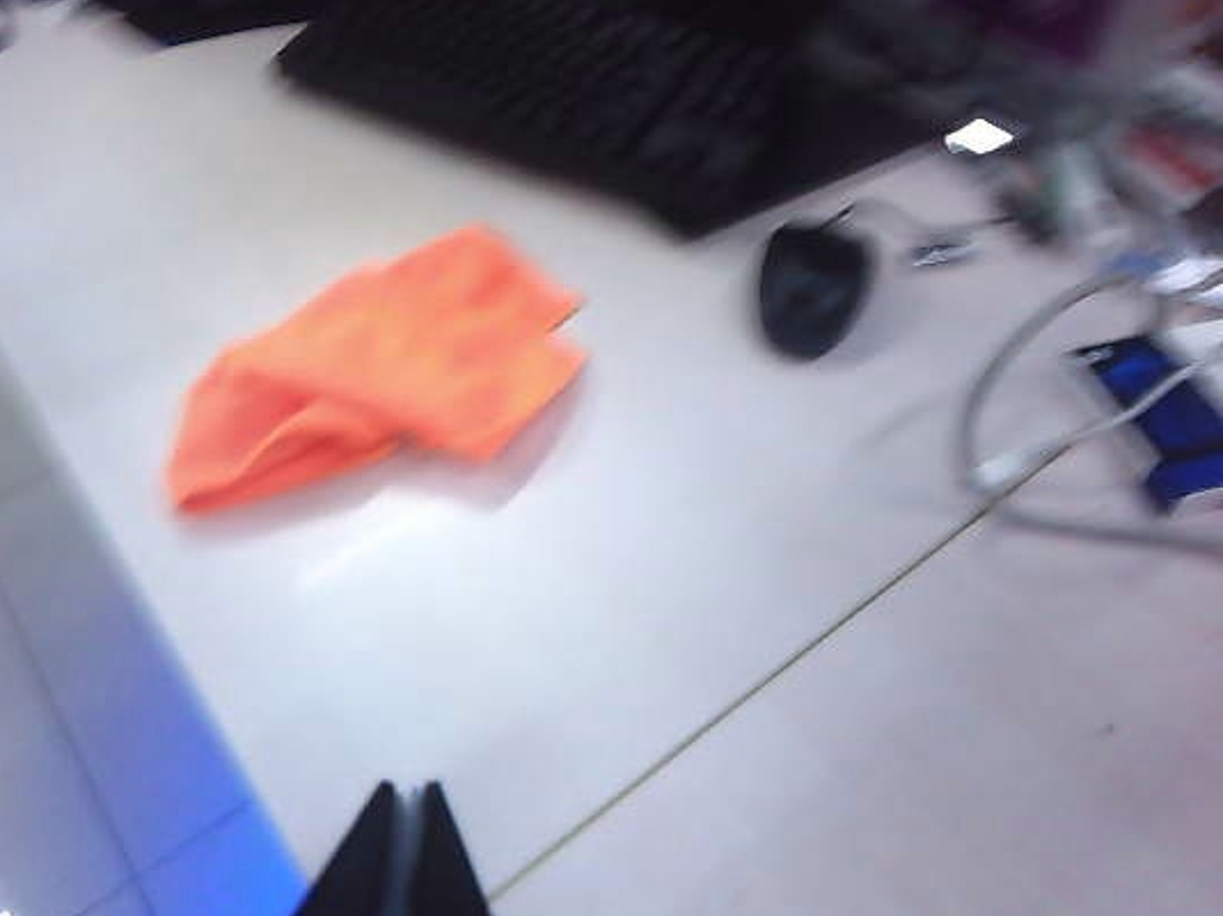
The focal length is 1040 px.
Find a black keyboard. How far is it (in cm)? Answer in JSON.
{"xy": [644, 106], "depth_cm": 66.2}
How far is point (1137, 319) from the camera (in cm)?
57.9
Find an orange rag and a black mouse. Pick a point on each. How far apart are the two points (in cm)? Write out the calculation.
Orange rag: at (431, 349), depth: about 55.5 cm
Black mouse: at (818, 266), depth: about 57.3 cm
Gap across the image: about 21.6 cm
Depth gap = 57.3 - 55.5 = 1.8 cm
Straight-line distance = sqrt(gap across the image^2 + depth gap^2) = sqrt(21.6^2 + 1.8^2) = 21.7 cm
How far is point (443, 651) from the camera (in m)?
0.463
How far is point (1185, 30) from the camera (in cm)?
56.9
